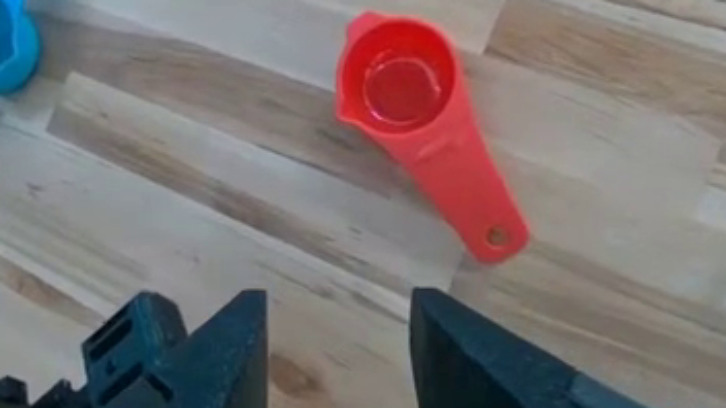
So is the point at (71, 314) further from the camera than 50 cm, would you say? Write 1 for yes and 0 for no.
0
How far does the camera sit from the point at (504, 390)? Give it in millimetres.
About 73 mm.
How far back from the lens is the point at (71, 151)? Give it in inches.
It's 16.4 in away.
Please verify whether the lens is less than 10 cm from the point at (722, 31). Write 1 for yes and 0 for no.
0
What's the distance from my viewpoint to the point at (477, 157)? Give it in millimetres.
That's 329 mm.
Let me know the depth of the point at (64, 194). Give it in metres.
The depth is 0.412 m.
